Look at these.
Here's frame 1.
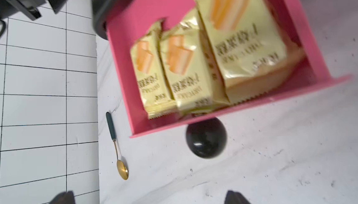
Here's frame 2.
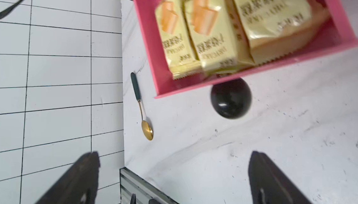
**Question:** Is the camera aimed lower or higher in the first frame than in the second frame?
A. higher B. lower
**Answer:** A

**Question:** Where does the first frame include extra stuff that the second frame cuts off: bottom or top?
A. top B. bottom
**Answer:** A

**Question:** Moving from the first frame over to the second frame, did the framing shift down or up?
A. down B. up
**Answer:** A

